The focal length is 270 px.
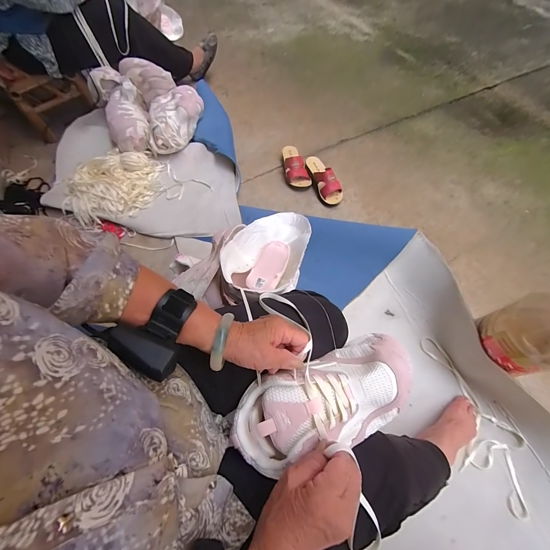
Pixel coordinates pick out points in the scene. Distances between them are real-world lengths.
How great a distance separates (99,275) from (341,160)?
3.468ft

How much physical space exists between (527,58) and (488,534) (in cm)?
204.0

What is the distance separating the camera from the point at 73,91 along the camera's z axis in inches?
43.05

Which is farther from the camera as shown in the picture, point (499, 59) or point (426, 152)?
point (499, 59)

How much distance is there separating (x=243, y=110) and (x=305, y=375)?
4.433 ft

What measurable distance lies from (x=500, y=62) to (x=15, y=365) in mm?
2122

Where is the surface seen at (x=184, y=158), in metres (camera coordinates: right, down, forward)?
(-0.367, -0.472, 1.080)

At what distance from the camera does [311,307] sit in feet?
1.387

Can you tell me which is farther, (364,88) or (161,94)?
(364,88)

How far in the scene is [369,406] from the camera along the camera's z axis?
339 millimetres

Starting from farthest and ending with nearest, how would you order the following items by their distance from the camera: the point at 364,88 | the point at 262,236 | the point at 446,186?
the point at 364,88 → the point at 446,186 → the point at 262,236

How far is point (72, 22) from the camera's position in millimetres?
934

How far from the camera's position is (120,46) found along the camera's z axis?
1.045 m

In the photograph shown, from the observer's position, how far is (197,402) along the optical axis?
31.7cm

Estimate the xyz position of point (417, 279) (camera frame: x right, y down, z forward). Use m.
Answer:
(0.425, 0.012, 0.794)

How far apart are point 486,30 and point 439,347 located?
6.248 ft

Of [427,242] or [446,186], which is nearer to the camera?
[427,242]

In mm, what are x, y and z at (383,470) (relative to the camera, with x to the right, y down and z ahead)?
(137, 248, 337)

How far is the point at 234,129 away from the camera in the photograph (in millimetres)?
1198

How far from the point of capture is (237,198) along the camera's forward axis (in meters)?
1.003

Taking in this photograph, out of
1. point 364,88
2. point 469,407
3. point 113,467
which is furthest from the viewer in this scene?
point 364,88

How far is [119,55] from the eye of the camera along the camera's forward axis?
1057 mm

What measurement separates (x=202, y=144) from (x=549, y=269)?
4.216ft
